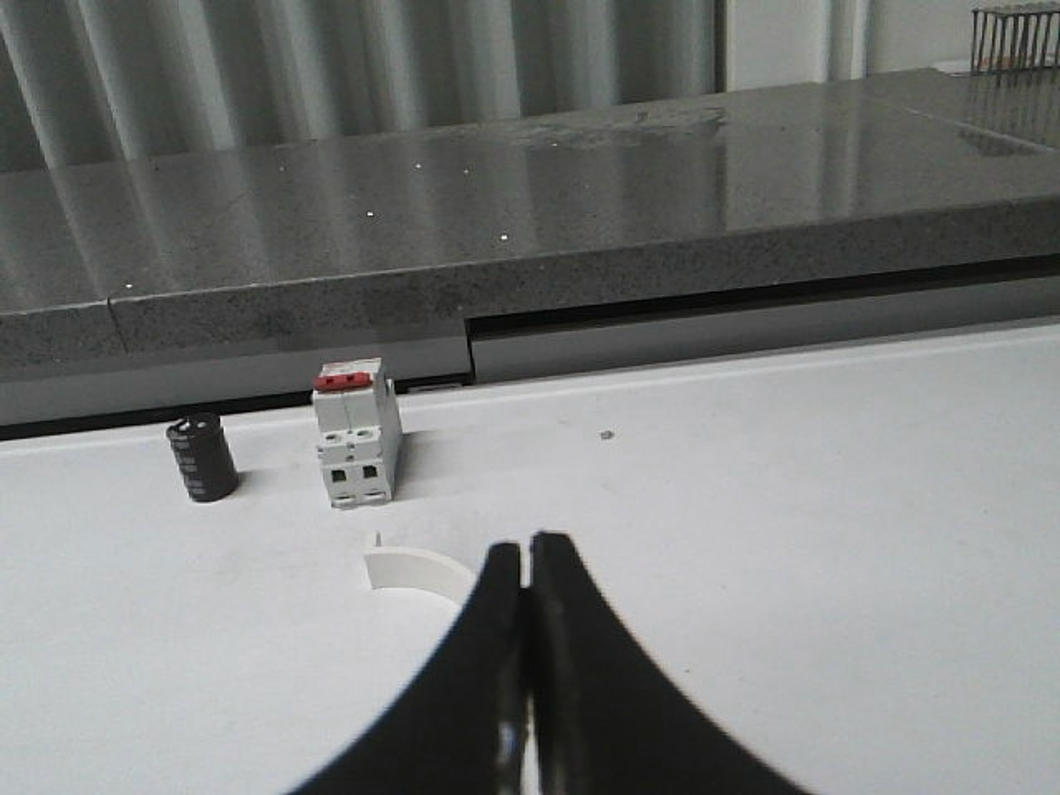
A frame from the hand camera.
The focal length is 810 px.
The length of the black cylinder is about 52 mm.
